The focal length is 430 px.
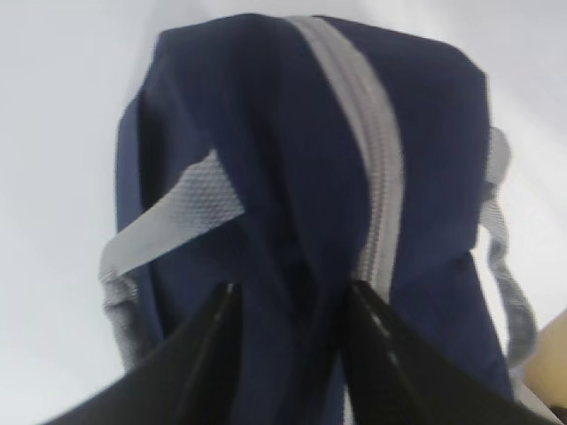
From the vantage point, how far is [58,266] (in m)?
0.314

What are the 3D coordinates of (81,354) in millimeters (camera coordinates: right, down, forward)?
(-144, 113, 315)

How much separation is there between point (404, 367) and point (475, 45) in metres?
0.348

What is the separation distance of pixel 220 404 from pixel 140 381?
25 millimetres

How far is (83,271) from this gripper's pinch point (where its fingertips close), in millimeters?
245

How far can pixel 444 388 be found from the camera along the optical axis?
2.74 inches

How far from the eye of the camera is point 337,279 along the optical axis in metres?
0.122

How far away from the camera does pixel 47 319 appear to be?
1.025 feet

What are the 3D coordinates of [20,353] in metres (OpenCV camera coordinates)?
(-0.185, 0.110, 0.310)

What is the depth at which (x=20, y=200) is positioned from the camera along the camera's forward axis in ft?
1.023

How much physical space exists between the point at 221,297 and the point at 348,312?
31mm

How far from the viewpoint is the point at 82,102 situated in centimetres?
31.8

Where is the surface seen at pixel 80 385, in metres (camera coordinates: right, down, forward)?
(-0.145, 0.135, 0.314)

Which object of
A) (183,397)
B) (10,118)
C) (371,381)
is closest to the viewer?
(183,397)

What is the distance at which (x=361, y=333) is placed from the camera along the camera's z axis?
0.311 feet

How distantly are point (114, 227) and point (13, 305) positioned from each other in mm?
87

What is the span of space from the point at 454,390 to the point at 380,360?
15mm

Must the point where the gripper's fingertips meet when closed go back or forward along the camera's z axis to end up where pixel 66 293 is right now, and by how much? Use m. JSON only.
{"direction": "forward", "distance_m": 0.194}

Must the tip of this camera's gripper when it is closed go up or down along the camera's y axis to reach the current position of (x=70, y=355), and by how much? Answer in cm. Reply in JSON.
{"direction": "down", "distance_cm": 8.1}

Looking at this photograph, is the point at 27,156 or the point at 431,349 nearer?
the point at 431,349

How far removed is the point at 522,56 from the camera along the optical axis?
1.196 ft

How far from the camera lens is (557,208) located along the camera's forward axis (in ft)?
1.205

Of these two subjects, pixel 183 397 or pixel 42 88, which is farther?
pixel 42 88

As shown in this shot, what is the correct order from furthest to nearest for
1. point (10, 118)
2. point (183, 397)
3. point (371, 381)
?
point (10, 118) > point (371, 381) > point (183, 397)

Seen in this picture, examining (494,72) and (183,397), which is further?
(494,72)

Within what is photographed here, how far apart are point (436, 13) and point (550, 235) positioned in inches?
8.10

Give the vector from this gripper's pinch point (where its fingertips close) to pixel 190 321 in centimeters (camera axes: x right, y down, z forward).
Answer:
(-2.2, -0.5, -2.7)
